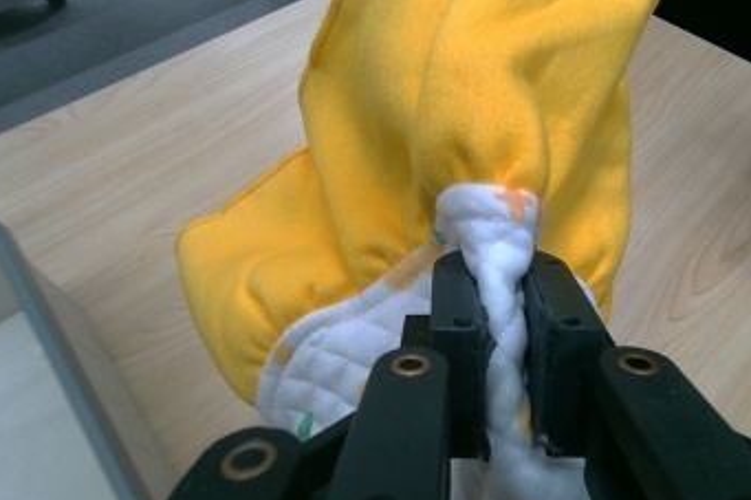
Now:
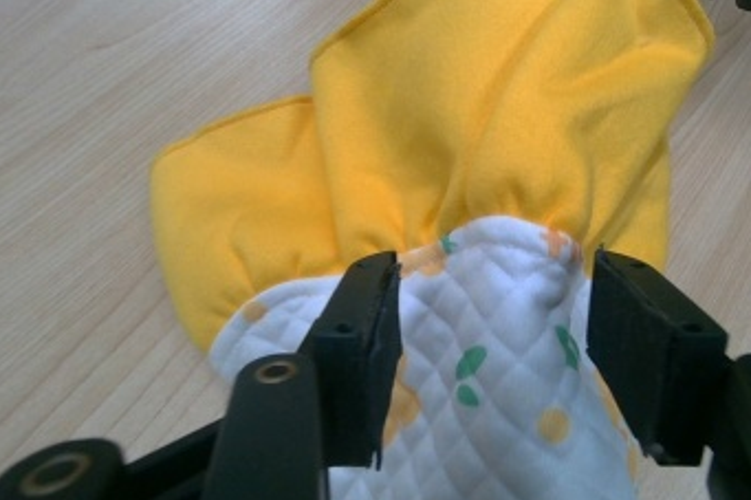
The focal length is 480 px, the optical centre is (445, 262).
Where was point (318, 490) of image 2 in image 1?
on the gripper
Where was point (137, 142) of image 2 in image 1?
hidden
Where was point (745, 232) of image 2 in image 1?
out of view
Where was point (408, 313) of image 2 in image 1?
hidden
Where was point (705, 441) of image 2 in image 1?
on the gripper
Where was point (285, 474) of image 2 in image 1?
on the gripper
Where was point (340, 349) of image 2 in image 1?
on the gripper
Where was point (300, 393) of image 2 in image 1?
on the gripper
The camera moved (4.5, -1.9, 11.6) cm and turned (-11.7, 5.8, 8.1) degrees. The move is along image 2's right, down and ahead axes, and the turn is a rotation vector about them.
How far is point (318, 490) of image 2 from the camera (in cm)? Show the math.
Match in image 1: it moves with the camera, so can't triangulate
Depth by eye ≈ 4.8 cm
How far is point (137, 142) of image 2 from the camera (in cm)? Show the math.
Match in image 1: hidden, so can't triangulate
Depth by eye ≈ 19.7 cm
